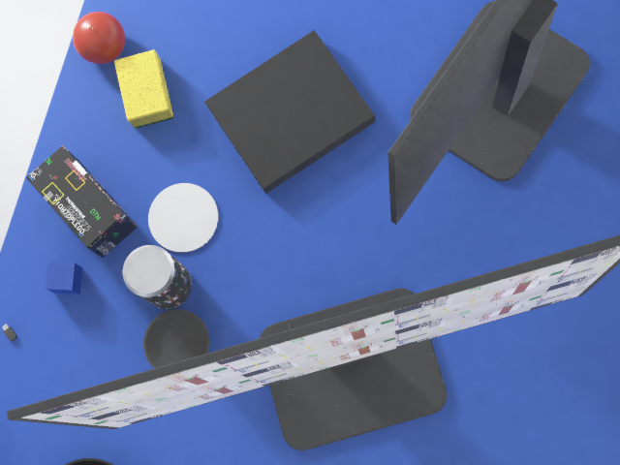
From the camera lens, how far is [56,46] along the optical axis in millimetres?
2366

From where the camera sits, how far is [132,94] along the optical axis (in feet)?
4.853

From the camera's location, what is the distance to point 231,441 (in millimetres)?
1413

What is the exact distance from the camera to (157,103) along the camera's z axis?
4.835ft

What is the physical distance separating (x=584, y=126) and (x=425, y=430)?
46.1 cm

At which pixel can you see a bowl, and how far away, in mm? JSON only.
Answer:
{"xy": [175, 338], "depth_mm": 1442}

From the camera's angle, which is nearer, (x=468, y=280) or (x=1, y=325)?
(x=468, y=280)

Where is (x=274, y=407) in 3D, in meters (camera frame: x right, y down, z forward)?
(-0.046, 0.230, 1.417)

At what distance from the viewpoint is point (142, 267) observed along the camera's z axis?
4.410 feet

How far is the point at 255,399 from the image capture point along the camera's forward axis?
1421 mm

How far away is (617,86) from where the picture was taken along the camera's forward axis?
146.6 cm

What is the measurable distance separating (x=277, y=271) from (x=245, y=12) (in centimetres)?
37.8

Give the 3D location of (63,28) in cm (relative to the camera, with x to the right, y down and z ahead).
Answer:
(-54.2, -44.9, 237.3)

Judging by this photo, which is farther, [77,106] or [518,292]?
[77,106]

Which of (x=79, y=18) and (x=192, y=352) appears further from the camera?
(x=79, y=18)

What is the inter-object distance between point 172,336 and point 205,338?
0.155 feet

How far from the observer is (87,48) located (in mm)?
1480

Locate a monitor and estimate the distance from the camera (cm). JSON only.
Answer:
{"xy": [335, 342], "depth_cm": 104.4}

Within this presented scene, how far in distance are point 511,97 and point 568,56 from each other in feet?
0.465
